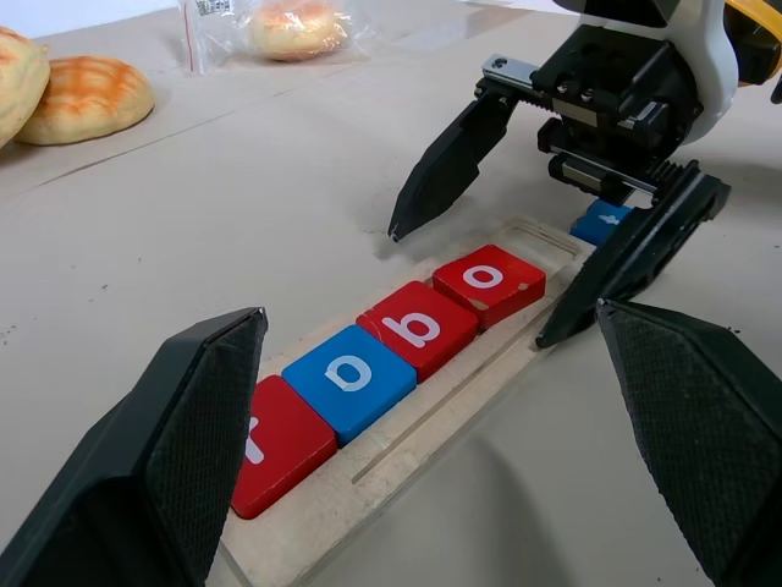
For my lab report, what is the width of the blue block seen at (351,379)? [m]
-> 0.03 meters
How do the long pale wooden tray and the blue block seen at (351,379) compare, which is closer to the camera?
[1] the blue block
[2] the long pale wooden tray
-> [2] the long pale wooden tray
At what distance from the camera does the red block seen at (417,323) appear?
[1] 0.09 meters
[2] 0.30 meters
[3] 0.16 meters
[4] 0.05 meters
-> [3] 0.16 meters
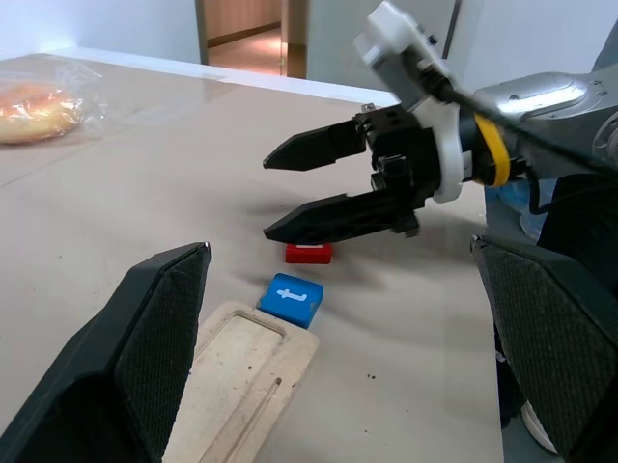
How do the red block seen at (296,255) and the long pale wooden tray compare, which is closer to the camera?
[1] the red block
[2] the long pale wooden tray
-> [2] the long pale wooden tray
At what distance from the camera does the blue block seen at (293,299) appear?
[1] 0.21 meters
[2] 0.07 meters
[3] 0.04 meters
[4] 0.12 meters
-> [1] 0.21 meters
